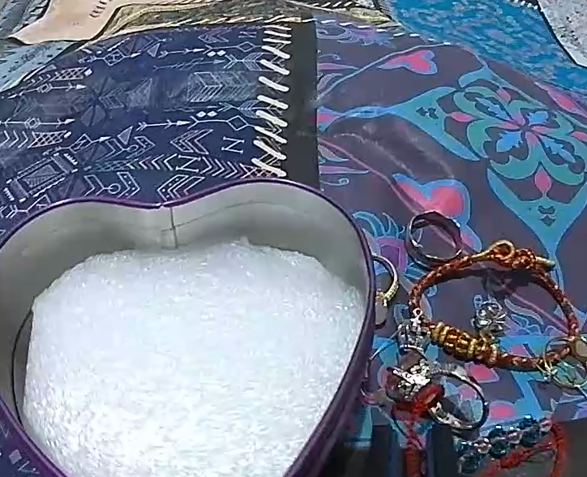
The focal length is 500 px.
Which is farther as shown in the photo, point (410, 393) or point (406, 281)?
point (406, 281)

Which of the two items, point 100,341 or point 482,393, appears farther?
point 482,393

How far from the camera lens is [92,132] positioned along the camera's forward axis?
0.20m

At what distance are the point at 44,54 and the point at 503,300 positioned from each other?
1.050 feet

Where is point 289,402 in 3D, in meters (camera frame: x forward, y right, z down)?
(0.097, -0.002, 0.033)

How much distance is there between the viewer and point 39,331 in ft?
0.37

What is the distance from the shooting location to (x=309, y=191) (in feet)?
0.44

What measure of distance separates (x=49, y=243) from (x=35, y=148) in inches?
3.55

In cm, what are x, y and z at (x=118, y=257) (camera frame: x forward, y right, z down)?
(12.9, -4.8, 0.4)

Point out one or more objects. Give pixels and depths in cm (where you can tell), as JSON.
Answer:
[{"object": "braided red-and-gold bracelet", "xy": [499, 313]}, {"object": "tin", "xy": [332, 216], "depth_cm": 12.9}, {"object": "red cord bracelet", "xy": [523, 471]}]

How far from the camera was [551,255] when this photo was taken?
178mm

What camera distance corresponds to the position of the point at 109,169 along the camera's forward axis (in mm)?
180

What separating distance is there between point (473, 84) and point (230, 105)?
4.57 inches

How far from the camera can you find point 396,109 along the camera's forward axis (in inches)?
8.08

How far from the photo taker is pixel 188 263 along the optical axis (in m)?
0.13

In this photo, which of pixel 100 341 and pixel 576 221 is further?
pixel 576 221

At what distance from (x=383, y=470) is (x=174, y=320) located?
0.193ft

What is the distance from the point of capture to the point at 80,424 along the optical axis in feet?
0.31
